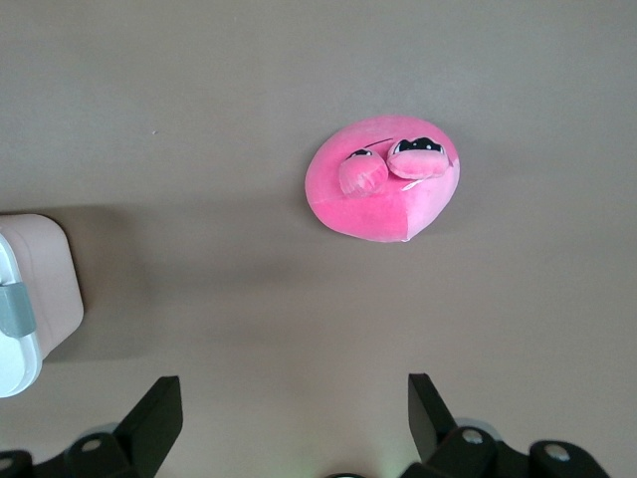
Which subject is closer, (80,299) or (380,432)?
(80,299)

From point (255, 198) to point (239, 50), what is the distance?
0.196 meters

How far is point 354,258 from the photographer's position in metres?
0.566

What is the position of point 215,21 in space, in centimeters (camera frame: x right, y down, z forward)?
(-13.7, -28.4, 49.5)

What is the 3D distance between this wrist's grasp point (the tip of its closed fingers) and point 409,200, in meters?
0.280

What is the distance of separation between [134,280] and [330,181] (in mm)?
359

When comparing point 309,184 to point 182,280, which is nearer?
point 309,184

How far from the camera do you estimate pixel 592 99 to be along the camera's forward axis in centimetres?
49.6

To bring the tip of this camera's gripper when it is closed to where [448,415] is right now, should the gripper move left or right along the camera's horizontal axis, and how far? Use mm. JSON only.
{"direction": "right", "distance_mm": 49}

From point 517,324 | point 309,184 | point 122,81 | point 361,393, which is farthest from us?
point 361,393

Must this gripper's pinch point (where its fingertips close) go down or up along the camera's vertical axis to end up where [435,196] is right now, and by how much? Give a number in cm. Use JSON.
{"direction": "up", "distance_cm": 10.7}

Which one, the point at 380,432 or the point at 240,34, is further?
the point at 380,432

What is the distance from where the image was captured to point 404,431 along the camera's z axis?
2.088ft

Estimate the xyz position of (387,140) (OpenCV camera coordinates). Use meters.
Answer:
(0.071, -0.106, 0.411)

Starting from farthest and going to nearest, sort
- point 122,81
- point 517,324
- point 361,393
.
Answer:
point 361,393
point 517,324
point 122,81

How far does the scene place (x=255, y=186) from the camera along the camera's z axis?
1.792ft

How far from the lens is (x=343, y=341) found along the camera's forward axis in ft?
1.966

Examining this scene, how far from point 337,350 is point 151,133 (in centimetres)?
42.0

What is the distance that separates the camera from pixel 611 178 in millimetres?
520

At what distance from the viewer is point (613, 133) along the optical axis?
19.90 inches

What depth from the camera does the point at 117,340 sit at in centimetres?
61.8

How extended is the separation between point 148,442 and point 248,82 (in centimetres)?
47.9

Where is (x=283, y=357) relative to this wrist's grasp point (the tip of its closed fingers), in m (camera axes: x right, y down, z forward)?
(-0.049, 0.125, 0.447)

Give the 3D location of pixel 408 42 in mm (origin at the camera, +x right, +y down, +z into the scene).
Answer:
(112, -254, 490)

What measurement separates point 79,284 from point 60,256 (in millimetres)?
66

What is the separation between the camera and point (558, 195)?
0.529 metres

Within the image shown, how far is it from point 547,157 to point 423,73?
20.4 centimetres
